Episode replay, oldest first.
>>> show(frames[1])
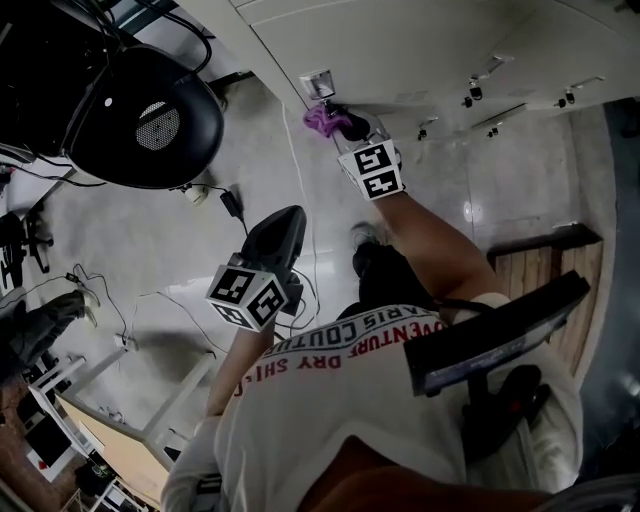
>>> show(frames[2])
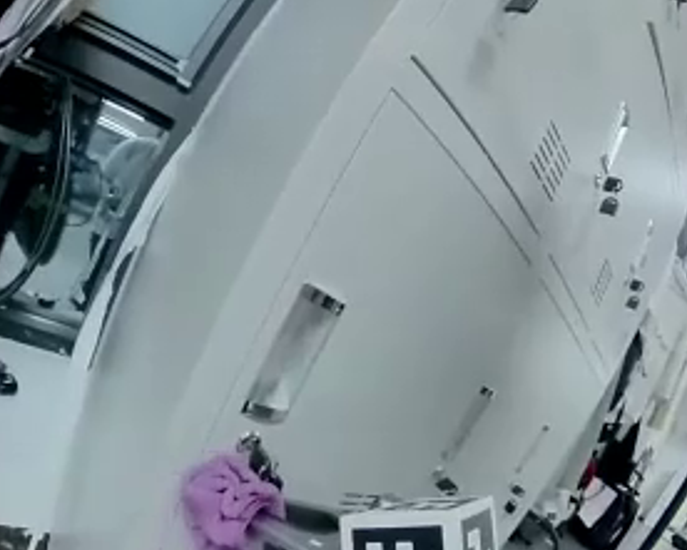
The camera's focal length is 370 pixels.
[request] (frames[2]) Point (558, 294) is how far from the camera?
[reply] 49.1 cm
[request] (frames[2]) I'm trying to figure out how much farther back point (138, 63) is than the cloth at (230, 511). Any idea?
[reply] 58.0 cm
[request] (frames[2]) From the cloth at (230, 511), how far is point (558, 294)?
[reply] 48.8 cm
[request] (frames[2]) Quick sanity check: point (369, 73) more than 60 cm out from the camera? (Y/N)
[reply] N
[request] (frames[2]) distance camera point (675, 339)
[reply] 134.9 cm
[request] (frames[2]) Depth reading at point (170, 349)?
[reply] 28.2 cm
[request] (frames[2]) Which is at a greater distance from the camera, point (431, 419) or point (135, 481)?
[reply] point (431, 419)
